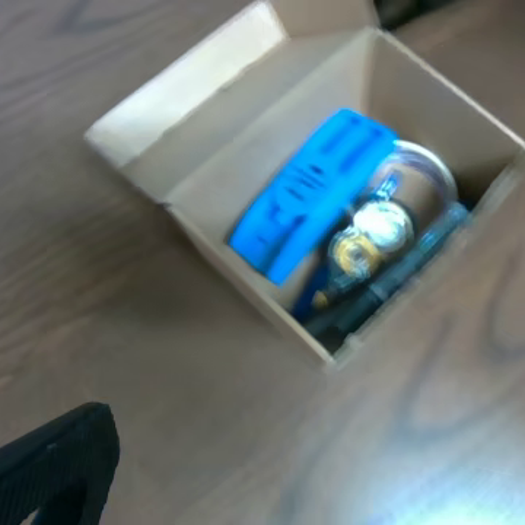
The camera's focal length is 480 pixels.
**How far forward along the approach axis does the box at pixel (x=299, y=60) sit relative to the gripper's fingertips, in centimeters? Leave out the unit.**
33.2

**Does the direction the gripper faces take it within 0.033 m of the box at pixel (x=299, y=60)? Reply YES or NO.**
NO

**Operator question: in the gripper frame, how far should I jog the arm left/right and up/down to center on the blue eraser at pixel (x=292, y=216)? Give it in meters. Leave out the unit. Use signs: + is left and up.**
[0.028, -0.052]

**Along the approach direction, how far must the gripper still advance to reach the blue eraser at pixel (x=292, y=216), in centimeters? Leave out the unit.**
26.3

